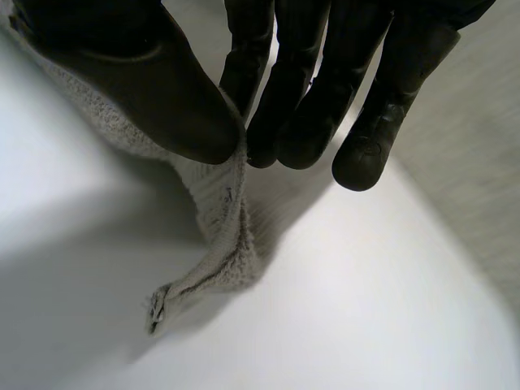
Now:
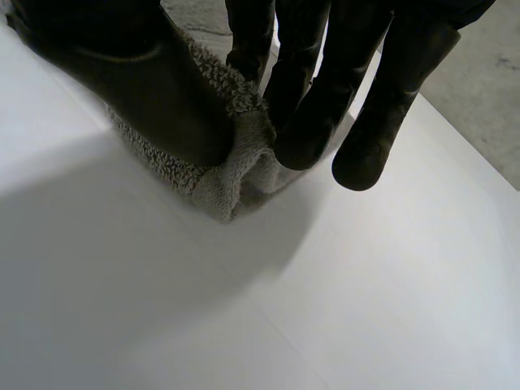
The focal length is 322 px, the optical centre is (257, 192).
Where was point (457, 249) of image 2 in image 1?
[426, 358]
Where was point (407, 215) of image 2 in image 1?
[386, 324]
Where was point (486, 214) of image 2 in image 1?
[456, 323]
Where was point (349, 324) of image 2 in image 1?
out of view
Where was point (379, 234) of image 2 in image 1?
[360, 341]
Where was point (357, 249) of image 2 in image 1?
[341, 356]
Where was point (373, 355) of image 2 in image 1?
out of view
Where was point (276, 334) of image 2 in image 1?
out of view
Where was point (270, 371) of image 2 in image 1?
out of view
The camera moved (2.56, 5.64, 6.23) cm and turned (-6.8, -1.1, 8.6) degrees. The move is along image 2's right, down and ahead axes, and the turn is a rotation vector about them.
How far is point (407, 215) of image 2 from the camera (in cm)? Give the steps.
Same point in image 1: (386, 324)
Lens distortion: small
Without the rotation = (386, 324) rotated by (6.8, 1.1, -8.6) degrees = (403, 262)
Parallax in y = 262 - 215 = 47 px
Pixels from centre = 262 - 192 = 70 px
Depth = (focal length · move down - pixels from centre · move ahead) / parallax = (322 · 5.64 - 70 · 6.23) / 47 = (1816.08 - 436.1) / 47 = 1379.98 / 47 = 29.4 cm
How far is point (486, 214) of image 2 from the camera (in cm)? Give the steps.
Same point in image 1: (456, 323)
Lens distortion: small
Without the rotation = (456, 323) rotated by (6.8, 1.1, -8.6) degrees = (472, 251)
Parallax in y = 251 - 214 = 37 px
Pixels from centre = 251 - 192 = 59 px
Depth = (focal length · move down - pixels from centre · move ahead) / parallax = (322 · 5.64 - 59 · 6.23) / 37 = (1816.08 - 367.57) / 37 = 1448.51 / 37 = 39.1 cm
